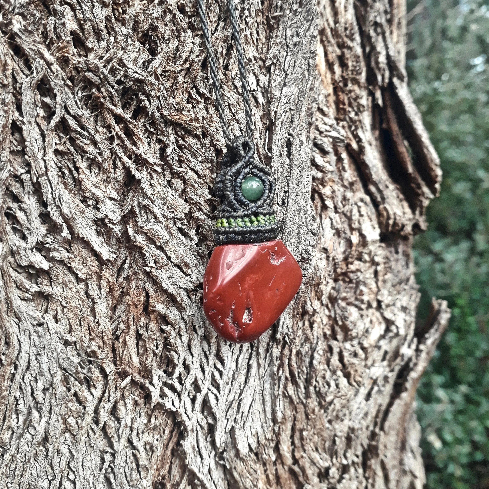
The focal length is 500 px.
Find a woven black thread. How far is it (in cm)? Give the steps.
Location: (236, 199)
Edge pixels: (239, 136), (247, 241)
Size in pixels = √((247 - 239)² + (241 - 136)²) = 105 px
True size ≈ 2.9 cm
Depth = focal length · true size / size in pixels = 500 · 2.9 / 105 = 13.8 cm
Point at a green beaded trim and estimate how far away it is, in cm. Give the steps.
Location: (245, 221)
Edge pixels: (215, 223), (275, 219)
Size in pixels = √((275 - 215)² + (223 - 219)²) = 60 px
True size ≈ 1.6 cm
Depth = focal length · true size / size in pixels = 500 · 1.6 / 60 = 13.3 cm
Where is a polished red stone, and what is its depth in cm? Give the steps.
Location: (248, 288)
Edge pixels: (215, 329), (283, 244)
Size in pixels = √((283 - 215)² + (329 - 244)²) = 109 px
True size ≈ 2.9 cm
Depth = focal length · true size / size in pixels = 500 · 2.9 / 109 = 13.3 cm
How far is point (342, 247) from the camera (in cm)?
16.7
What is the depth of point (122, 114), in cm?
13.3
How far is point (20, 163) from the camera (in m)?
0.134
